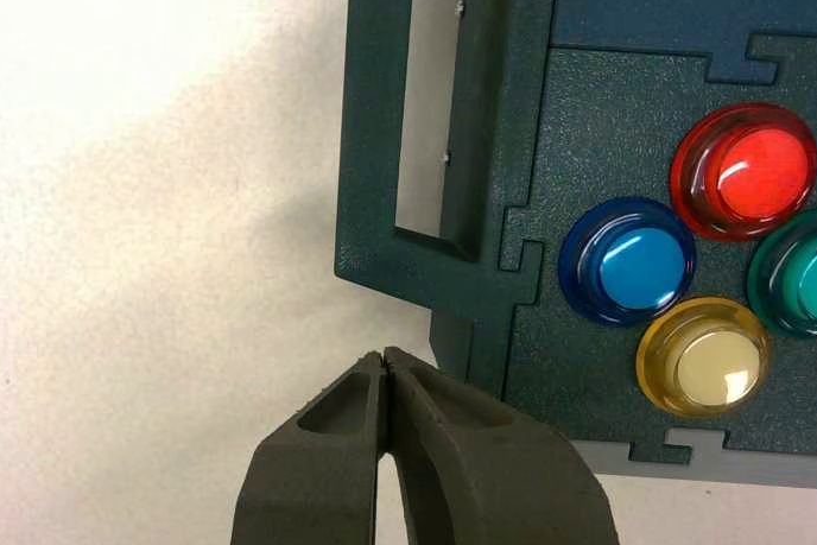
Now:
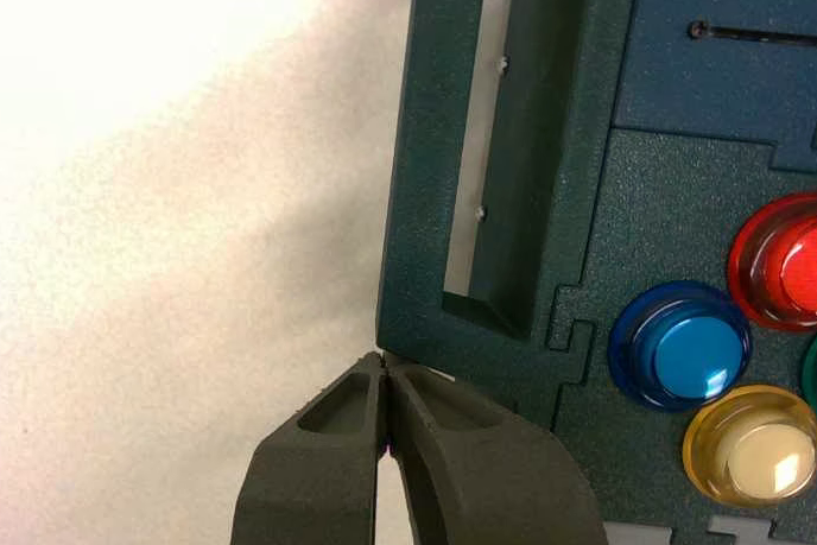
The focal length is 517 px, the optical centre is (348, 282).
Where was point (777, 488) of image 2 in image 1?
[727, 397]
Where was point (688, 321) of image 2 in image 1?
[634, 235]
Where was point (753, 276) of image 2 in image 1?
[694, 188]
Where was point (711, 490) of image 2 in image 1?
[665, 403]
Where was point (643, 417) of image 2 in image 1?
[596, 334]
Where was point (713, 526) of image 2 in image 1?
[669, 439]
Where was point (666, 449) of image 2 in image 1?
[621, 364]
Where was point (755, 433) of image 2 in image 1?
[702, 343]
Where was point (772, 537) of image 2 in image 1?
[726, 447]
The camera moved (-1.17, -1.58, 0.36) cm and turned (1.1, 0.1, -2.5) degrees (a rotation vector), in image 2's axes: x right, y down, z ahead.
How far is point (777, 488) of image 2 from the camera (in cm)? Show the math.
Match in image 1: (727, 397)
Lens distortion: small
With the camera's turn undone = (727, 397) rotated by (-1.1, -0.1, 2.5) degrees = (722, 424)
Parallax in y = 424 - 488 = -64 px
Pixels from centre = 424 - 282 = 142 px
Depth = (focal length * move down - pixels from centre * move ahead) / parallax = (517 * (-1.58) - 142 * 0.36) / (-64) = (-816.86 - 51.12) / (-64) = -867.98 / (-64) = 13.6 cm
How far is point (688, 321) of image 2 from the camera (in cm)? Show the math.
Match in image 1: (634, 235)
Lens distortion: small
With the camera's turn undone = (634, 235) rotated by (-1.1, -0.1, 2.5) degrees = (634, 257)
Parallax in y = 257 - 321 = -64 px
Pixels from centre = 257 - 282 = -25 px
Depth = (focal length * move down - pixels from centre * move ahead) / parallax = (517 * (-1.58) - (-25) * 0.36) / (-64) = (-816.86 - (-9)) / (-64) = -807.86 / (-64) = 12.6 cm
